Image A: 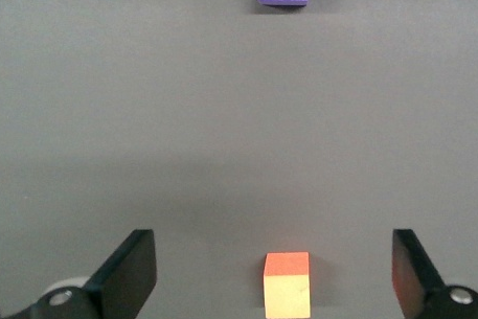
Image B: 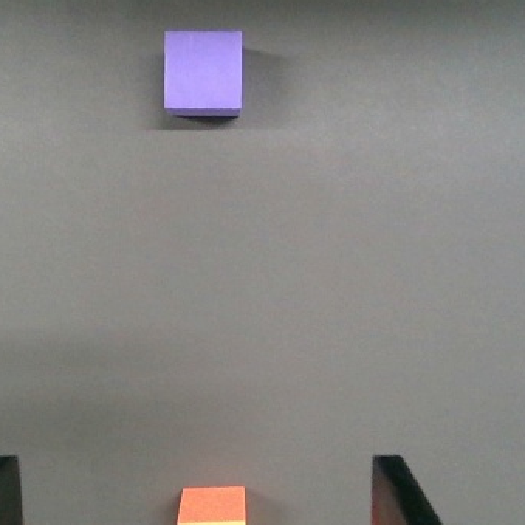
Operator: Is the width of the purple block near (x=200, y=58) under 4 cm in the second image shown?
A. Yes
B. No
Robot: B. No
